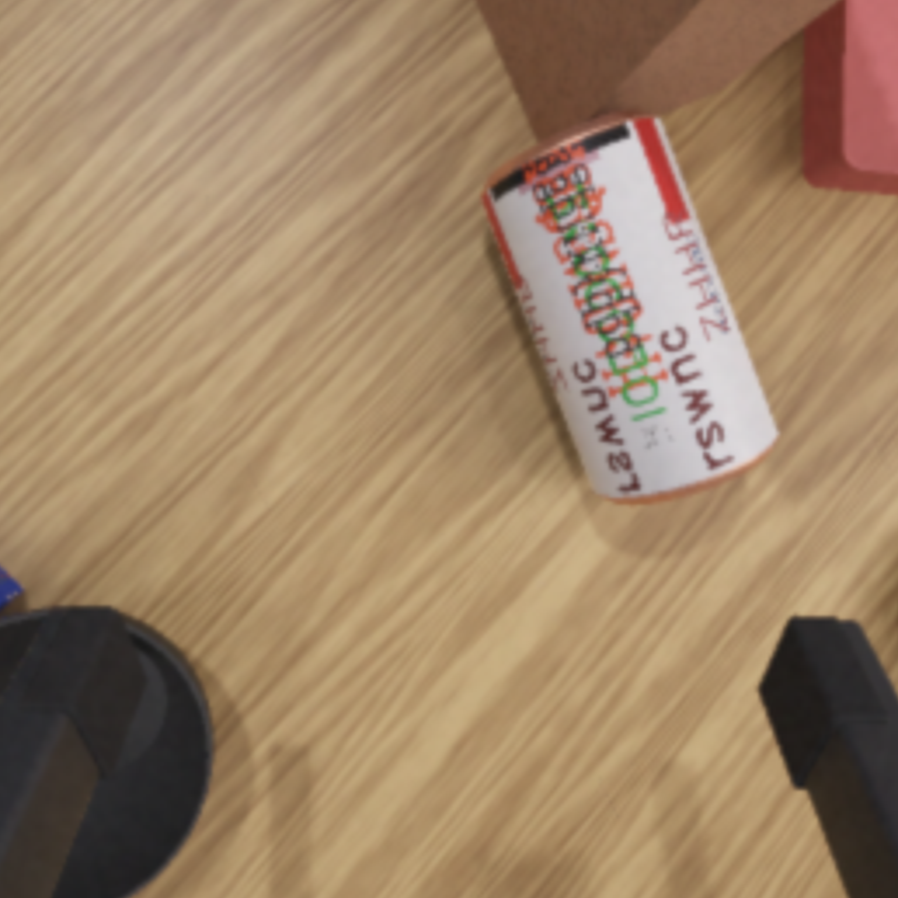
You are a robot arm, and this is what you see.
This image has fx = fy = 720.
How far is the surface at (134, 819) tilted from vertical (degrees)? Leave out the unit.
30
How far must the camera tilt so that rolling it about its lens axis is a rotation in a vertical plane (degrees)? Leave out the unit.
79
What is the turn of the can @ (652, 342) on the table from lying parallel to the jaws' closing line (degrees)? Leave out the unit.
68
